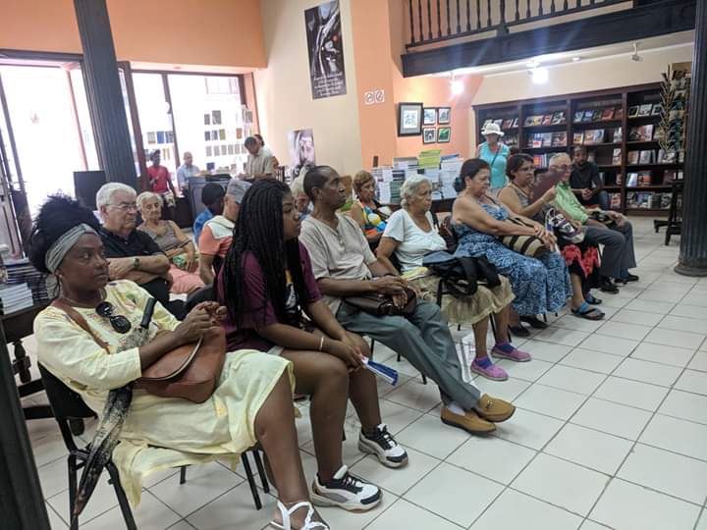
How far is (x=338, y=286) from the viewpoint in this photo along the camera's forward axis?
97.1 inches

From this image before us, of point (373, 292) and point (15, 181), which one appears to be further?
point (15, 181)

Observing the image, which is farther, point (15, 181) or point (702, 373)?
point (15, 181)

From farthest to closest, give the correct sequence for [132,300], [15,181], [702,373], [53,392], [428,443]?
[15,181] → [702,373] → [428,443] → [132,300] → [53,392]

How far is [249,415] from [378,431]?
78 cm

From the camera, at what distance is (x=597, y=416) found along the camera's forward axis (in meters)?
2.46

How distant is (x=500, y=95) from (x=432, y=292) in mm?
6746

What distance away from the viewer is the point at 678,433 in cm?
228

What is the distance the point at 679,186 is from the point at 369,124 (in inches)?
170

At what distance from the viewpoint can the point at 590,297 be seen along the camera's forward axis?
400 centimetres

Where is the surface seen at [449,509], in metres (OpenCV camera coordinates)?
(0.35, 0.91, 1.91)

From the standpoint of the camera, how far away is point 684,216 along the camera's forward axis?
15.0 feet

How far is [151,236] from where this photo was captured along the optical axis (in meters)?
3.35

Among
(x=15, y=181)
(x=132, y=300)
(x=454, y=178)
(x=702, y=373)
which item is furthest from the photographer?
(x=15, y=181)

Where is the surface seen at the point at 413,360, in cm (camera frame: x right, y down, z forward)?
(28, 45, 241)

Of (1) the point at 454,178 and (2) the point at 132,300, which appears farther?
(1) the point at 454,178

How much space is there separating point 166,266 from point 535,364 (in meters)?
2.20

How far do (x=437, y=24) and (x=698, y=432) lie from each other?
7244 millimetres

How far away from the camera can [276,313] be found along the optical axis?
204 centimetres

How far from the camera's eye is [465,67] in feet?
23.0

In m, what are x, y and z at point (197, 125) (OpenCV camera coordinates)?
(-2.86, -2.57, 9.51)

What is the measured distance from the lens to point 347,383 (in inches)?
75.6

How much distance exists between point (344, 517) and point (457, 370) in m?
0.85
